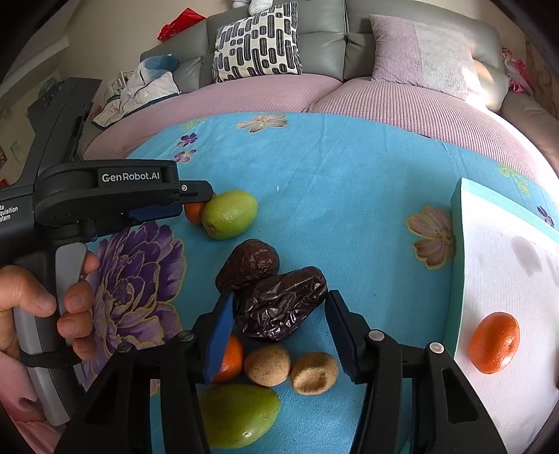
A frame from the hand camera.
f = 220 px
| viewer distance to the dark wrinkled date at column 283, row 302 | 10.8 centimeters |
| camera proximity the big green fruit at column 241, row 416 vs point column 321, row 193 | The big green fruit at column 241, row 416 |
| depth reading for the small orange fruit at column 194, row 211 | 18.0 centimeters |
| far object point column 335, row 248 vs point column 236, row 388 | Point column 335, row 248 |
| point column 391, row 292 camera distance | 12.8 centimeters |
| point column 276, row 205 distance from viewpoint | 19.5 centimeters |
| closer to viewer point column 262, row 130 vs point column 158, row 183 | Point column 158, row 183 |
